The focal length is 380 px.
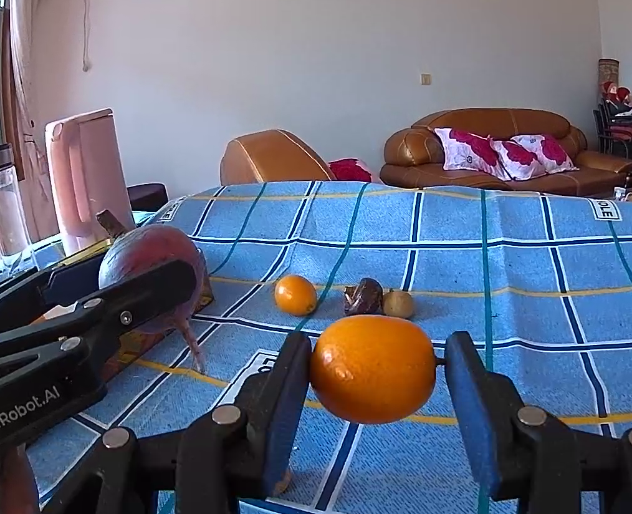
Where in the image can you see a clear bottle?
[0,213]

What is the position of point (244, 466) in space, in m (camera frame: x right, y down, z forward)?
(-0.016, 0.043, 0.070)

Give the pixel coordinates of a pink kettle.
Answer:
(87, 181)

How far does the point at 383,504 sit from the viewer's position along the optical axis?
0.526ft

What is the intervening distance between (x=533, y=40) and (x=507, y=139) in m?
1.301

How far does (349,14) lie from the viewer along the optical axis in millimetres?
2404

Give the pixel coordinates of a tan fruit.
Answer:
(399, 303)

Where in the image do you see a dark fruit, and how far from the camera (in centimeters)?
[363, 297], 31.3 centimeters

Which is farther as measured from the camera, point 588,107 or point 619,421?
point 588,107

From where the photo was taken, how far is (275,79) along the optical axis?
2.459 meters

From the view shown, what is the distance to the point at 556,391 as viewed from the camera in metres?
0.201

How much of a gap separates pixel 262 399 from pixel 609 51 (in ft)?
16.321

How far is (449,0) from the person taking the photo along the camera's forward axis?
99.12 inches

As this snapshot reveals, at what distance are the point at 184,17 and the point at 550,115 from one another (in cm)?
314.2

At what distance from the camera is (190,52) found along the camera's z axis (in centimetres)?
223.6

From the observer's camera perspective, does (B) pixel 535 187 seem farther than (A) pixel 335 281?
Yes

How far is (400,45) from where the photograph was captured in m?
2.582

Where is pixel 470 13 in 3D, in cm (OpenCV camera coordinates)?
(124.5, -209.3, 259.4)

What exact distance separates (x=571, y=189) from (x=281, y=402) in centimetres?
282.9

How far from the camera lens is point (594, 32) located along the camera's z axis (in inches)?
115.37

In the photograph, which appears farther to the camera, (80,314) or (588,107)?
(588,107)
